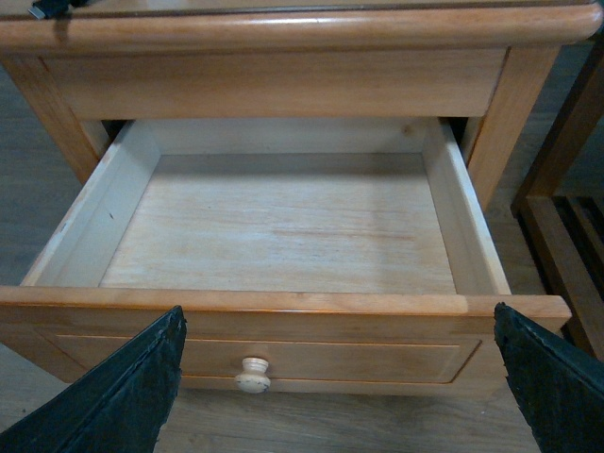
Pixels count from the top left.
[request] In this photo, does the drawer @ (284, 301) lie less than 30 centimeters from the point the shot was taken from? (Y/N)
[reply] Y
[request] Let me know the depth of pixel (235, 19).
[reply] 26.9 centimeters
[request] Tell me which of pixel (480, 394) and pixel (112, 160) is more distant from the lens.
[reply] Pixel (112, 160)
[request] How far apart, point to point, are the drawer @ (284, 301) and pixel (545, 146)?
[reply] 67.2 centimeters
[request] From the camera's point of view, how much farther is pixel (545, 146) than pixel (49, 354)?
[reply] 39.4 centimeters
